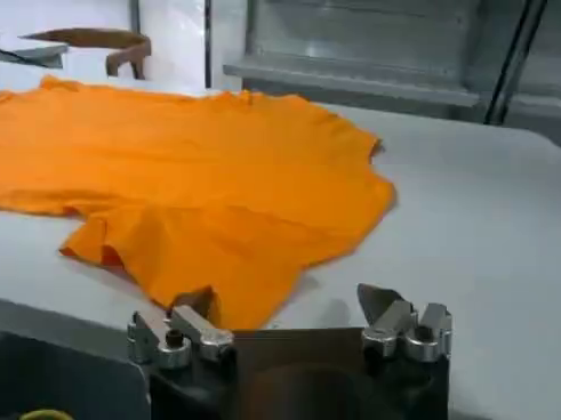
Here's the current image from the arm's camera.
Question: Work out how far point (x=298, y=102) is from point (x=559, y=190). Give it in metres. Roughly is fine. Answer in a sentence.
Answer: Taking depth into account, point (x=298, y=102) and point (x=559, y=190) are 0.42 m apart.

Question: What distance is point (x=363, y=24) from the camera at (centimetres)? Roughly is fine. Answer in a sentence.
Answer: Point (x=363, y=24) sits 156 cm from the camera.

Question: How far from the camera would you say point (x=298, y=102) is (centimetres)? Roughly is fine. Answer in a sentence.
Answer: Measured from the camera, point (x=298, y=102) is 68 cm away.

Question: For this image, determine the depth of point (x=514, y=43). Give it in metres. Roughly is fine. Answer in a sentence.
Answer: The camera is separated from point (x=514, y=43) by 1.09 m.

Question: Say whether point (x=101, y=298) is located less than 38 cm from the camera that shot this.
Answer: Yes.

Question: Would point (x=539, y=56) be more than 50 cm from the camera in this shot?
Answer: Yes.

